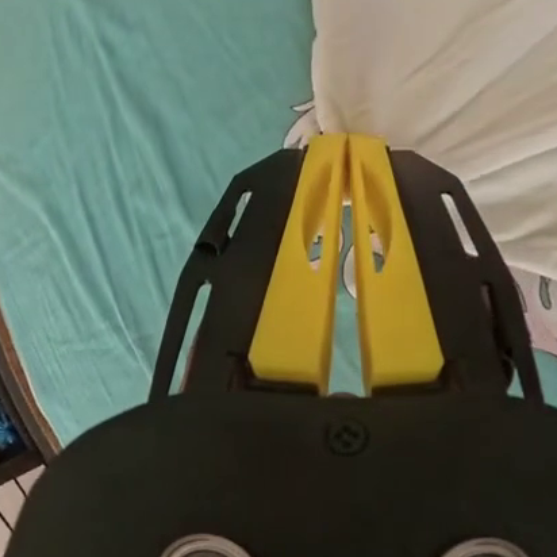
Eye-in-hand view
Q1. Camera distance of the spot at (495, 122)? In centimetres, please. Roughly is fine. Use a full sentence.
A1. In this image, the depth of the spot at (495, 122) is roughly 12 cm.

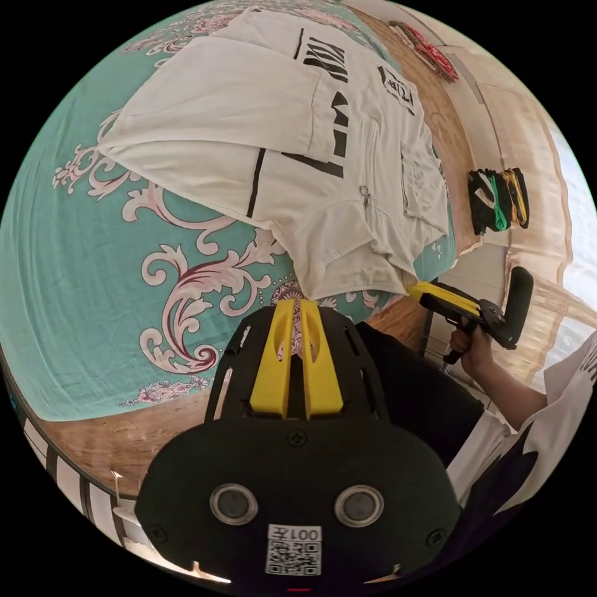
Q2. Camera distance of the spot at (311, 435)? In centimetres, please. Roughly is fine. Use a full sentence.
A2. In this image, the depth of the spot at (311, 435) is roughly 5 cm.

